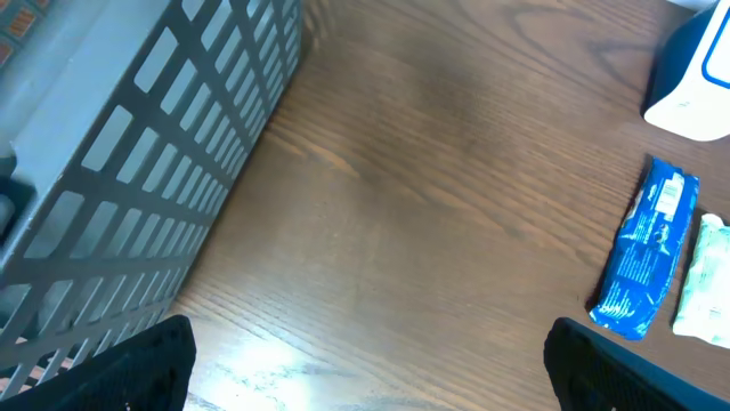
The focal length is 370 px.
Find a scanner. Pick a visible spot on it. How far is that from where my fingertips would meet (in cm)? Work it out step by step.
Where the fingertips would meet: at (363, 337), depth ≈ 9.5 cm
Scanner: at (696, 69), depth ≈ 36.2 cm
Ahead = object depth - fingertip depth = 36.2 - 9.5 = 26.7 cm
Right of the fingertips ≈ 32.6 cm
Down from the fingertips ≈ -16.9 cm
Distance = √(ahead² + right² + down²) = √(26.7² + 32.6² + (-16.9)²) = 45.4 cm
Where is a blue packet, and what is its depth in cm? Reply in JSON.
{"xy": [646, 248], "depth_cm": 37.5}
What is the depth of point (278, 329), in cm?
35.1
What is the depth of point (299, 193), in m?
0.37
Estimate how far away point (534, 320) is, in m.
0.38
